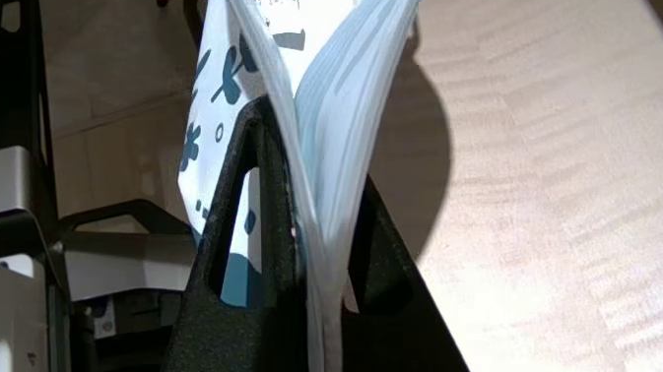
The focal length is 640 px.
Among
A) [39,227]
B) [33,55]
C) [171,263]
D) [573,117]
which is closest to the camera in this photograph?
[573,117]

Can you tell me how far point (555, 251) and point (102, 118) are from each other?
114.8 cm

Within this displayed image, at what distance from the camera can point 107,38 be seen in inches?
52.97

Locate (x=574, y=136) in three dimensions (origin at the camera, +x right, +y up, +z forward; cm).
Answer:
(11.0, 2.4, 30.9)

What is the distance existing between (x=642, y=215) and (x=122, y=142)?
110.4cm

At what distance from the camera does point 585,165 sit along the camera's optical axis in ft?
0.998

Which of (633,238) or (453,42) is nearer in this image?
(633,238)

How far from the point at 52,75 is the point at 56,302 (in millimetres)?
1041

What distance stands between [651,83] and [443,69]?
3.64 inches

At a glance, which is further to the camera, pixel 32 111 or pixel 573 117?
pixel 32 111

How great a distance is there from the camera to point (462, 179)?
1.007ft

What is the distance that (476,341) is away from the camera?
28.3 cm

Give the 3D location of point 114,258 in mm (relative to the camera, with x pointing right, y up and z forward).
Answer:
(-308, -103, 876)

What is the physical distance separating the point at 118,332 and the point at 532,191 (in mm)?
734

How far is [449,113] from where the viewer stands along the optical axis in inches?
12.55

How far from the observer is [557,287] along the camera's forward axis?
28.7cm

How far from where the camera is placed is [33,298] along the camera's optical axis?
0.419 m

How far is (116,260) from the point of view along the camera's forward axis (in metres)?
0.874

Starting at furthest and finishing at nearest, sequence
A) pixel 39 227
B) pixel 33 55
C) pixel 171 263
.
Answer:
pixel 171 263 → pixel 33 55 → pixel 39 227

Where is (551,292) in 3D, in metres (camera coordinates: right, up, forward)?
(0.091, -0.044, 0.287)

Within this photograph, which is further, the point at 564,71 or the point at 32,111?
the point at 32,111

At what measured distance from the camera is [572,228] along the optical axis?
0.295 m
